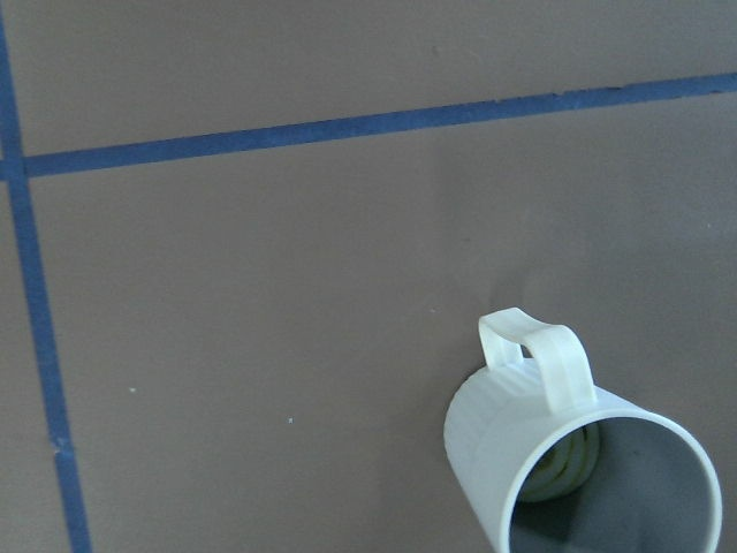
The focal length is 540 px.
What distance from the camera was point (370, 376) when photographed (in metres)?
0.27

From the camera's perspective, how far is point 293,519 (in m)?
0.27

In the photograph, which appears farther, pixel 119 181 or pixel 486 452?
pixel 119 181

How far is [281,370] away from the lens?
26.9 centimetres

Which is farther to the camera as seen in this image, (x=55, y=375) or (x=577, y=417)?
(x=55, y=375)

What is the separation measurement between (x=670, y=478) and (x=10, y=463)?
302mm

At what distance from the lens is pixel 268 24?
0.26 m

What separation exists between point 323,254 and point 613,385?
17.0 centimetres

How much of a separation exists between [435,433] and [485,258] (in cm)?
9.5

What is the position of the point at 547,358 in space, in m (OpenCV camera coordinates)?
(0.066, 0.029, 0.199)

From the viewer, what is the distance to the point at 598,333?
28.5 centimetres

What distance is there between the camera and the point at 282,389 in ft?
0.88

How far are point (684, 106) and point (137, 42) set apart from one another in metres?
0.28

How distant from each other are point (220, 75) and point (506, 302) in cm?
18.1

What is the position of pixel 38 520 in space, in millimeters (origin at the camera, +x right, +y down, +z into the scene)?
(-162, 118, 261)

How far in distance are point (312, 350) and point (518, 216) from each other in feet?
0.41

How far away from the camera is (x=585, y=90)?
0.904 ft

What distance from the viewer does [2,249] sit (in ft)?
0.82

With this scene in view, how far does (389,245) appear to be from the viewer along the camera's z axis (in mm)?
270

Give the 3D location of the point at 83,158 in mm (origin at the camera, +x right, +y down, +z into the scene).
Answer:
(-135, -57, 252)

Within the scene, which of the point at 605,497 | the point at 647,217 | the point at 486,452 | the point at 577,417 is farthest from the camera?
the point at 647,217

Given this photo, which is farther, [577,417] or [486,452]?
[486,452]

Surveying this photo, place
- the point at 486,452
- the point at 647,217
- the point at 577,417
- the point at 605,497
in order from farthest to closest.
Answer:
the point at 647,217
the point at 605,497
the point at 486,452
the point at 577,417
